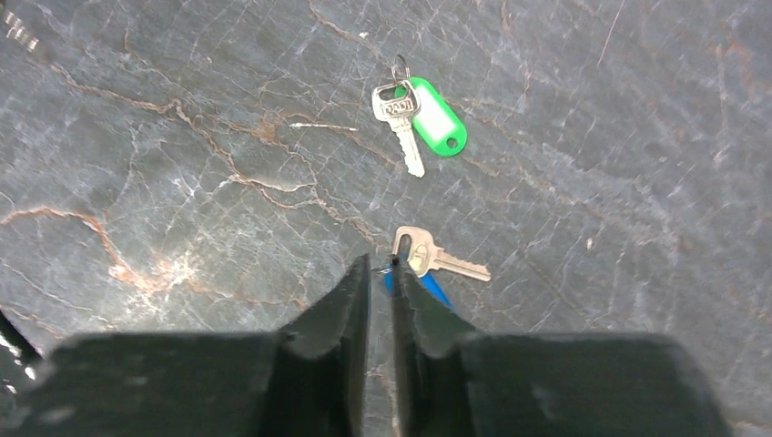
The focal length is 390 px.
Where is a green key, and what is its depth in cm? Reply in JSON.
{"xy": [438, 125], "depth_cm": 20.8}
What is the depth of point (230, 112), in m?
0.196
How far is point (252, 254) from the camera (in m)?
0.185
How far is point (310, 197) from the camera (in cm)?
19.4
